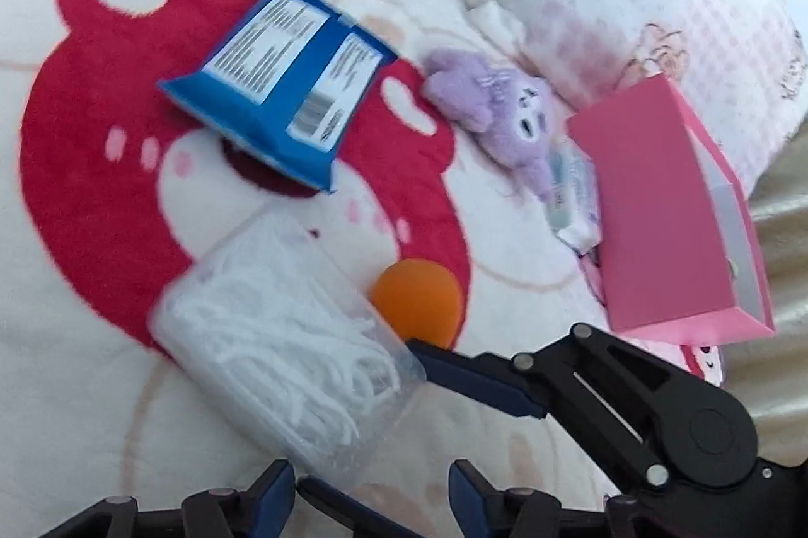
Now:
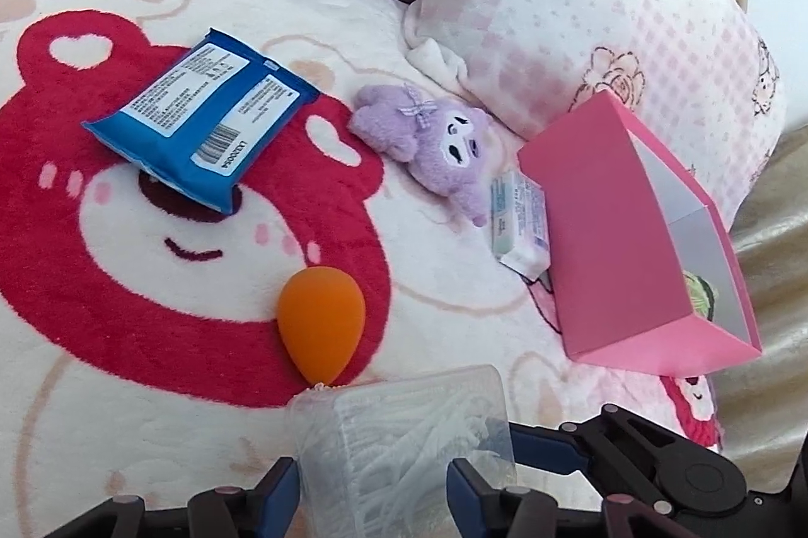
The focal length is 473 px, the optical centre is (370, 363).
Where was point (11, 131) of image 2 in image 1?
[60, 90]
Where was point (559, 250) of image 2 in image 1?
[609, 226]
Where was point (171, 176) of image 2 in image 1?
[268, 148]
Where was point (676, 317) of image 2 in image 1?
[718, 307]
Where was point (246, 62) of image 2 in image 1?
[325, 16]
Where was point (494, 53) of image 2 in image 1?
[554, 21]
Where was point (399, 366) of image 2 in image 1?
[481, 348]
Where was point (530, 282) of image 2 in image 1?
[581, 255]
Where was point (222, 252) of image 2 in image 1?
[317, 233]
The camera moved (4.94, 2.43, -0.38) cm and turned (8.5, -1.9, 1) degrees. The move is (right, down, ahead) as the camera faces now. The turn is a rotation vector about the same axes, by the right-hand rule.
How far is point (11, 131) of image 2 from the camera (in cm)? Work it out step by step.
In image 1: (60, 90)
Lens distortion: too large to triangulate
Depth: about 14.7 cm
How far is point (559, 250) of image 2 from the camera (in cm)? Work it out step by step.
In image 1: (609, 226)
Lens distortion: too large to triangulate
Depth: about 33.1 cm
